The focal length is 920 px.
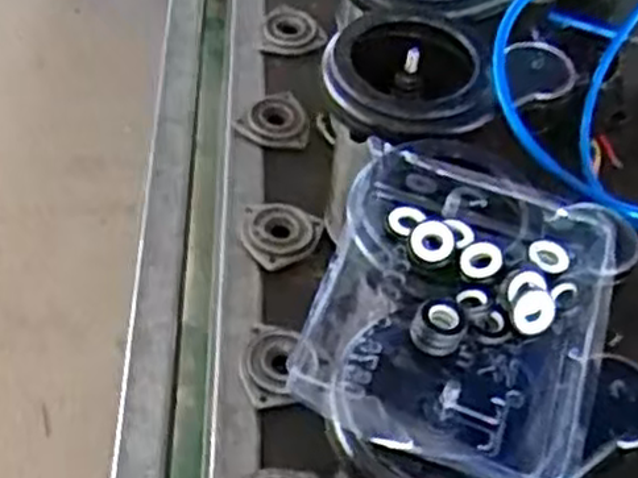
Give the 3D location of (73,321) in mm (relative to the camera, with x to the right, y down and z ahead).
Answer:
(-443, 150, 1645)

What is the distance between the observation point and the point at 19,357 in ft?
5.232

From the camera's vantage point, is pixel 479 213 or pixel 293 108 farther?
pixel 293 108

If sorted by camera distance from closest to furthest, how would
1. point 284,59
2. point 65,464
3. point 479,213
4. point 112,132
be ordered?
point 479,213 < point 284,59 < point 65,464 < point 112,132

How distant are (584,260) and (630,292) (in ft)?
0.777

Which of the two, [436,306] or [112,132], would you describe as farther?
[112,132]

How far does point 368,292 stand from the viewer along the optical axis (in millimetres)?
519

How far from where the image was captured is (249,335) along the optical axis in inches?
27.18

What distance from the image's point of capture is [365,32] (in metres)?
0.672

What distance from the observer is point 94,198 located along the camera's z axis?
1.803 metres

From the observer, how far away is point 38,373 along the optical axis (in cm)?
157.9

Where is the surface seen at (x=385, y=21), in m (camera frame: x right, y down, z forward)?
(0.049, -0.160, 0.678)

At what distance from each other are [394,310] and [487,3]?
0.313m

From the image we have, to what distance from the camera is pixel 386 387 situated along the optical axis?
1.532 feet

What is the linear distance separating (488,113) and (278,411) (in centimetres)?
25.3

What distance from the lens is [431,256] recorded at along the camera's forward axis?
0.512 m

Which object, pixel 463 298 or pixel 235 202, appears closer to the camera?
pixel 463 298

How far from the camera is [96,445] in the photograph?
4.855ft

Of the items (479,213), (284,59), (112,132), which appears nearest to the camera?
(479,213)

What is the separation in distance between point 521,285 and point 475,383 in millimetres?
59

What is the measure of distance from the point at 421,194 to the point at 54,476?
3.547 ft

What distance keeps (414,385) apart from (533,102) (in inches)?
10.20

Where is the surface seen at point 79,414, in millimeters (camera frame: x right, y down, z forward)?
(-402, 295, 1535)
